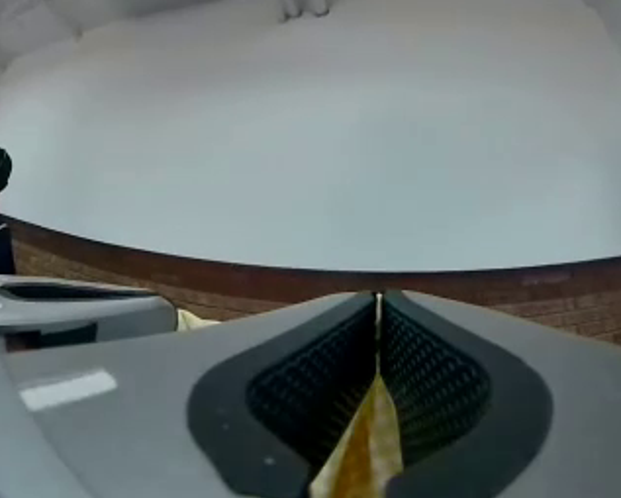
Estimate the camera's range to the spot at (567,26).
89.5 cm

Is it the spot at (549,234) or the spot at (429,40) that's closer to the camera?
the spot at (549,234)

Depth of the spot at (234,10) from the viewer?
151.0 cm

